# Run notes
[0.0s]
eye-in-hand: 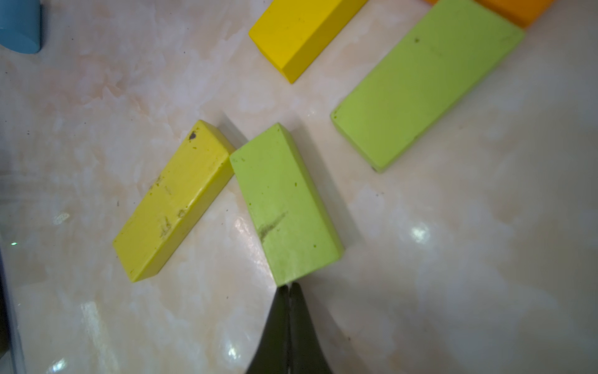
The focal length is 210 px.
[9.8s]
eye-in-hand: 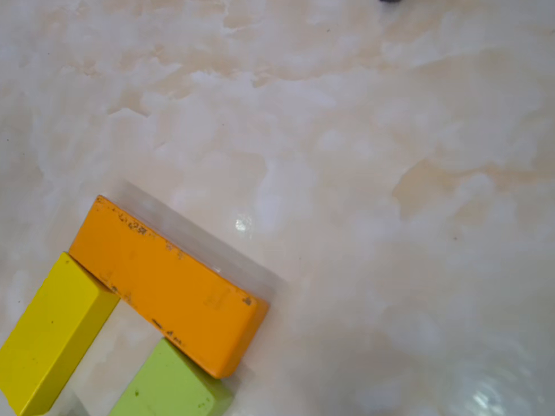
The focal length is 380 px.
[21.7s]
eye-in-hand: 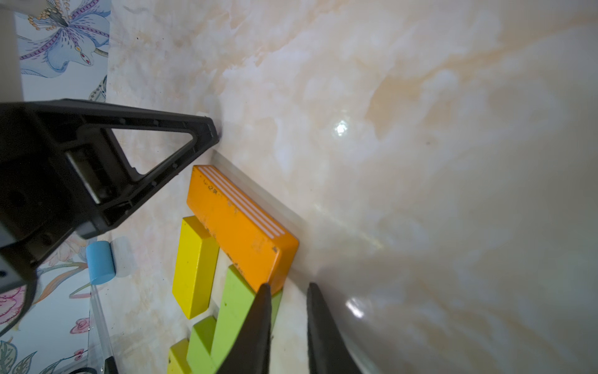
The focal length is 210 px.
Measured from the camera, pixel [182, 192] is 7 inches away.
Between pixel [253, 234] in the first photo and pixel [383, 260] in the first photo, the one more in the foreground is pixel [383, 260] in the first photo.
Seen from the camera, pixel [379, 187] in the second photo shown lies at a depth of 6 inches.
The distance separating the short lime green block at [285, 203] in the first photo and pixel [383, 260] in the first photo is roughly 2 inches.
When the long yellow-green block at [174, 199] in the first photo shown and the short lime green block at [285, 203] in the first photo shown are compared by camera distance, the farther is the long yellow-green block.
